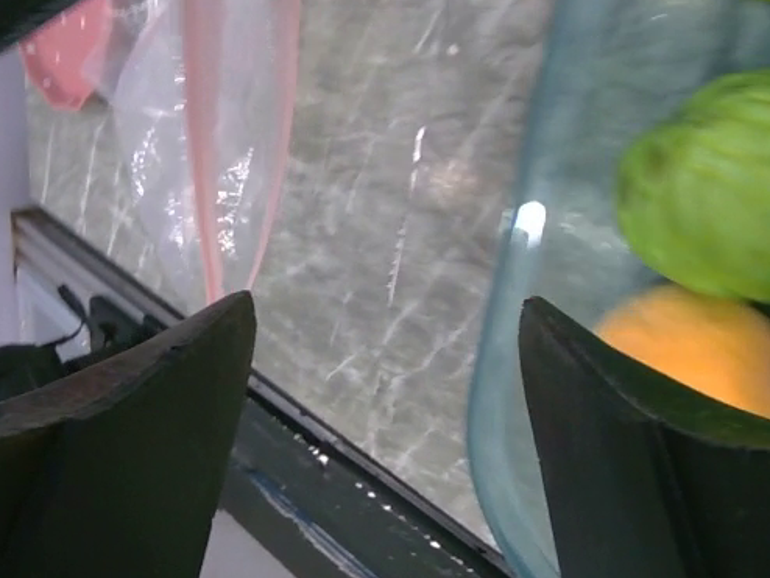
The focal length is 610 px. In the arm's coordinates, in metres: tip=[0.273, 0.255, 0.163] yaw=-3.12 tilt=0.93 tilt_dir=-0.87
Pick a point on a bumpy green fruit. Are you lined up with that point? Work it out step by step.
Bumpy green fruit: at (752, 197)
Going straight down, the gripper lands at: (625, 219)
Gap right in the image ≈ 0.062 m
Gap up in the image ≈ 0.023 m
Image right, in the arm's axes = (cos(yaw), sin(yaw)) = (cos(-3.12), sin(-3.12)) = (-1.000, -0.022)
Image up, in the arm's axes = (-sin(yaw), cos(yaw)) = (0.022, -1.000)
Move = gap right × image right + gap up × image up = 0.062 × (-1.000, -0.022) + 0.023 × (0.022, -1.000) = (-0.061, -0.024) m
Goal = tip + move = (0.273, 0.255) + (-0.061, -0.024) = (0.212, 0.231) m
Length of the move = √((-0.061)² + (-0.024)²) = 0.066 m
Lined up (within 0.02 m)? 0.066 ≥ 0.02, so no
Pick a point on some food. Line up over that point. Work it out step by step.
Food: at (716, 345)
Going straight down, the gripper lands at: (625, 219)
Gap right in the image ≈ 0.053 m
Gap up in the image ≈ -0.026 m
Image right, in the arm's axes = (cos(yaw), sin(yaw)) = (cos(-3.12), sin(-3.12)) = (-1.000, -0.022)
Image up, in the arm's axes = (-sin(yaw), cos(yaw)) = (0.022, -1.000)
Move = gap right × image right + gap up × image up = 0.053 × (-1.000, -0.022) + (-0.026) × (0.022, -1.000) = (-0.054, 0.025) m
Goal = tip + move = (0.273, 0.255) + (-0.054, 0.025) = (0.219, 0.280) m
Length of the move = √((-0.054)² + 0.025²) = 0.060 m
Already lined up (within 0.02 m)? 0.060 ≥ 0.02, so no
